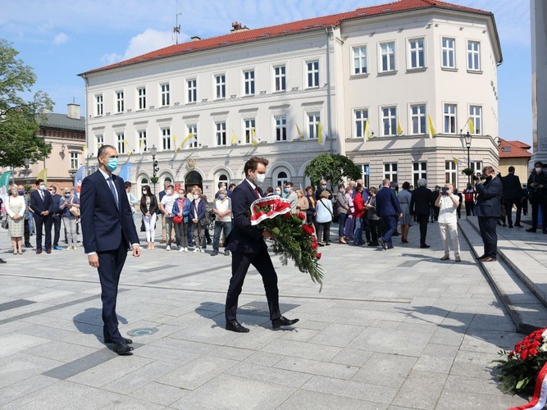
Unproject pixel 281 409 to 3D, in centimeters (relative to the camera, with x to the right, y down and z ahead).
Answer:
(6, 145, 371)

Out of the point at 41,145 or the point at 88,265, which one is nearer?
the point at 88,265

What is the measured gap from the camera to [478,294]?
25.0 ft

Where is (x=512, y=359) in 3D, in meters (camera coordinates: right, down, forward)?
(1.91, 1.23, 4.14)

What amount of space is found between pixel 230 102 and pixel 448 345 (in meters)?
38.5

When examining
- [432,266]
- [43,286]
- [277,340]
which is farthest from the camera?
[432,266]

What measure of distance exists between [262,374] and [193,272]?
251 inches

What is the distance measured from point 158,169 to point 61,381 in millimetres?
41881

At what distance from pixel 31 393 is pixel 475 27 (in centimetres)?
3893

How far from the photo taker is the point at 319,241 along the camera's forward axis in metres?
15.9

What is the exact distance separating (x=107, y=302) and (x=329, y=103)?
34.3 metres

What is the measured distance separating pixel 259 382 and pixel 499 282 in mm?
5208

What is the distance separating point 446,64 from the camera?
35986mm

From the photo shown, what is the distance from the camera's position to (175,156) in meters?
44.5

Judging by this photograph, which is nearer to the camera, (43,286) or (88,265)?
(43,286)

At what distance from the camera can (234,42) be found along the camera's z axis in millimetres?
41508

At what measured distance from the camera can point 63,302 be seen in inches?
300

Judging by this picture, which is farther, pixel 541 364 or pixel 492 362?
pixel 492 362

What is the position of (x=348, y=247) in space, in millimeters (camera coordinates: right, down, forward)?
(2223, 1258, 15537)

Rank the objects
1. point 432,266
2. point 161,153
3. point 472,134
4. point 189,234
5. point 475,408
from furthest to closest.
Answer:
point 161,153, point 472,134, point 189,234, point 432,266, point 475,408

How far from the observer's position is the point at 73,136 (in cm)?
6844

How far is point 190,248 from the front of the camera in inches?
623

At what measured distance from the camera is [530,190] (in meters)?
15.0
